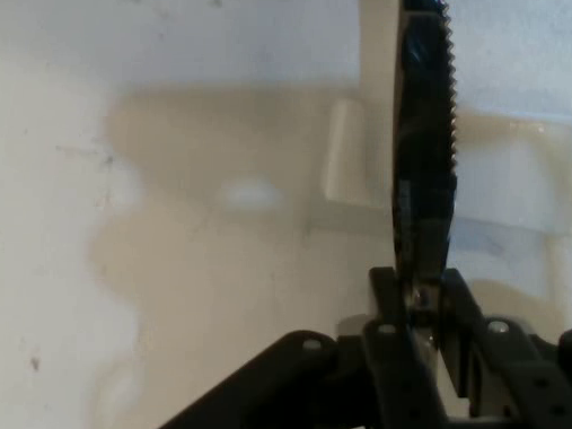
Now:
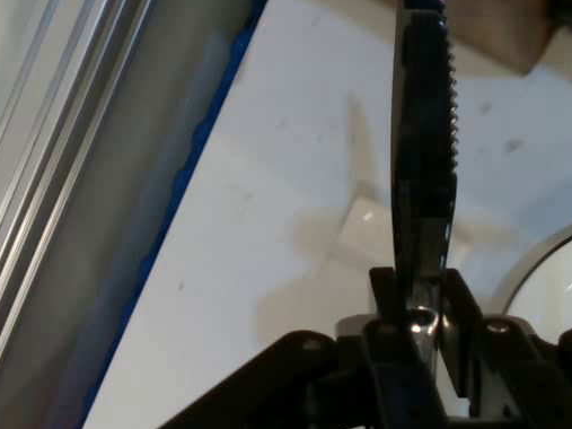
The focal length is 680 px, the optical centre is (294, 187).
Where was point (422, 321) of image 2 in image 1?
moved
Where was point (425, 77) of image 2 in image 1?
moved
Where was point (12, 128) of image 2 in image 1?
out of view
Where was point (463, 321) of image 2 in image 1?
on the gripper
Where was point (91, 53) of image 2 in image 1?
out of view
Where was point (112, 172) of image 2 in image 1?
out of view
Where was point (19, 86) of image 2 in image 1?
out of view
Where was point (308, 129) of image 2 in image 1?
out of view
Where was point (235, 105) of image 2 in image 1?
out of view
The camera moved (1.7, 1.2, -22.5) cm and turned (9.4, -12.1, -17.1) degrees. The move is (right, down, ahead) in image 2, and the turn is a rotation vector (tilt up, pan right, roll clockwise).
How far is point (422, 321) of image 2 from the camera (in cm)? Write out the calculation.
Same point in image 1: it moved, so can't triangulate
Depth by eye: about 16.5 cm
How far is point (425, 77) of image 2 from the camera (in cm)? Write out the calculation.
Same point in image 1: it moved, so can't triangulate
Depth by eye: about 14.7 cm
